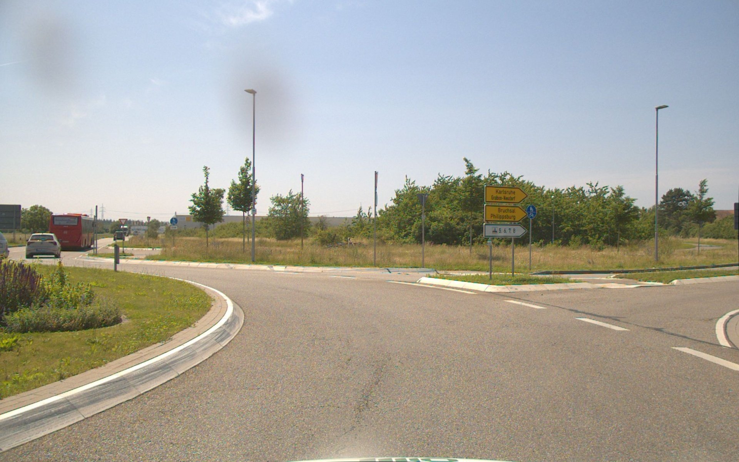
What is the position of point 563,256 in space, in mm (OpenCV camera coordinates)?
(10986, 1640, 36297)

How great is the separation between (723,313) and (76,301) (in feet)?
40.0

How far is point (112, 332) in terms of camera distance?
25.3 ft

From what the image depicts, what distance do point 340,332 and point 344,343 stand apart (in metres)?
0.93

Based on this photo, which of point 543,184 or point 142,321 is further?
point 543,184

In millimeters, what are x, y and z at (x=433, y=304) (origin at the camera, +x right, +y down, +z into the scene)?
(1250, 1578, 13373)

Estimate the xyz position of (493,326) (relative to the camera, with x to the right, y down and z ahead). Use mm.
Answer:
(1984, 1590, 10458)

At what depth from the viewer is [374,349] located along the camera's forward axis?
811cm

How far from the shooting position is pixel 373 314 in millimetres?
11681

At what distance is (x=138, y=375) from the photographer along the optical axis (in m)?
5.93

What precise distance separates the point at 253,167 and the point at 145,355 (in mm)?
24397

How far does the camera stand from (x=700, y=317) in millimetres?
12310

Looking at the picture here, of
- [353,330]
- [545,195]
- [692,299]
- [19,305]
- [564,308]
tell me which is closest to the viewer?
[19,305]

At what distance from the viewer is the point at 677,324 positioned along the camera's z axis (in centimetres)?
1112

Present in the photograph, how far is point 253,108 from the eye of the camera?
3048 cm

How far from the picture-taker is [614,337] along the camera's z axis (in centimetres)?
964

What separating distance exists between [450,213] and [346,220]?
1521 centimetres

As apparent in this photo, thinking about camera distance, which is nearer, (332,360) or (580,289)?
(332,360)

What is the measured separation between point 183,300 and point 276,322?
1845mm

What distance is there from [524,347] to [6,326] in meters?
6.74

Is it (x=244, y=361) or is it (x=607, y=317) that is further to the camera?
(x=607, y=317)

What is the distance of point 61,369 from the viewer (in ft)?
18.6

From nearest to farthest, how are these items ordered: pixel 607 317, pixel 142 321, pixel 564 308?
pixel 142 321, pixel 607 317, pixel 564 308
